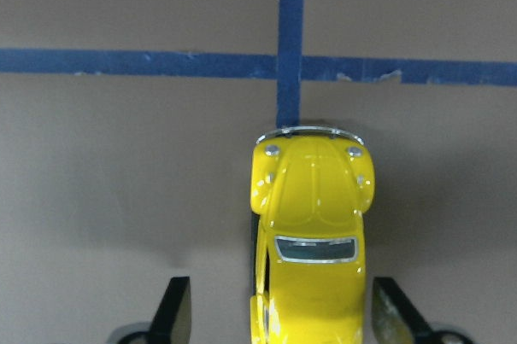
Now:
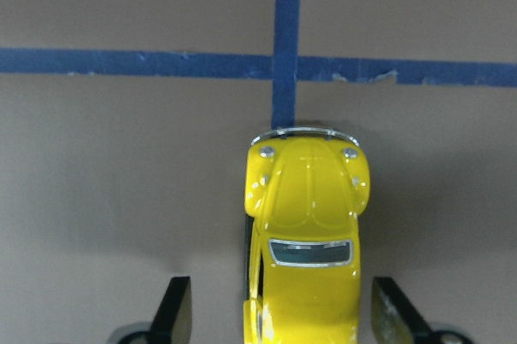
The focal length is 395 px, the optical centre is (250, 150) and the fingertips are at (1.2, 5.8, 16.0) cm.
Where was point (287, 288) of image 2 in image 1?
[293, 284]
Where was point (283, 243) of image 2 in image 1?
[288, 240]
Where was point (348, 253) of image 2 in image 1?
[353, 250]
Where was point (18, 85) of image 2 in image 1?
[26, 85]
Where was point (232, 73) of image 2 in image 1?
[237, 73]
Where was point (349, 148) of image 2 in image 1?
[353, 146]
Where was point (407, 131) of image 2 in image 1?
[411, 129]
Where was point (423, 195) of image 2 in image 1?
[427, 193]
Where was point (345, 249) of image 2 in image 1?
[350, 246]
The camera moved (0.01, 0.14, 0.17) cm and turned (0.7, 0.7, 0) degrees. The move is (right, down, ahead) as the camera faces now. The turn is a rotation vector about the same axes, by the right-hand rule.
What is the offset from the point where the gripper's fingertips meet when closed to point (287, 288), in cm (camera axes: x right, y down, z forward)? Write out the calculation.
In image 1: (293, 284)
Lens distortion: small
With the camera's turn undone = (293, 284) rotated by (-0.7, -0.7, 0) degrees = (288, 289)
Parallax in x = 288 - 287 = 1 px, too small to triangulate
Depth by eye ≈ 13.8 cm
Right of the camera = (x - centre x) × depth / focal length = (287 - 250) × 13.8 / 395 = 1.3 cm
Down from the camera = (y - centre y) × depth / focal length = (288 - 150) × 13.8 / 395 = 4.8 cm
Offset = (right, down, depth) - fingertips = (1.3, 4.8, 13.8) - (1.2, 5.8, 16.0) = (0.1, -1.0, -2.2) cm
Would closing now pinch that exact spot? maybe
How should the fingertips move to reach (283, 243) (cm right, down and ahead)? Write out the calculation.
In image 1: (288, 240)
Lens distortion: small
With the camera's turn undone = (288, 240) rotated by (-0.7, -0.7, 0) degrees = (283, 245)
Parallax in y = 245 - 243 = 2 px, too small to triangulate
Depth by eye ≈ 14.2 cm
Right of the camera = (x - centre x) × depth / focal length = (283 - 250) × 14.2 / 395 = 1.2 cm
Down from the camera = (y - centre y) × depth / focal length = (243 - 150) × 14.2 / 395 = 3.3 cm
Offset = (right, down, depth) - fingertips = (1.2, 3.3, 14.2) - (1.2, 5.8, 16.0) = (0.0, -2.5, -1.8) cm
Would closing now pinch that exact spot? no
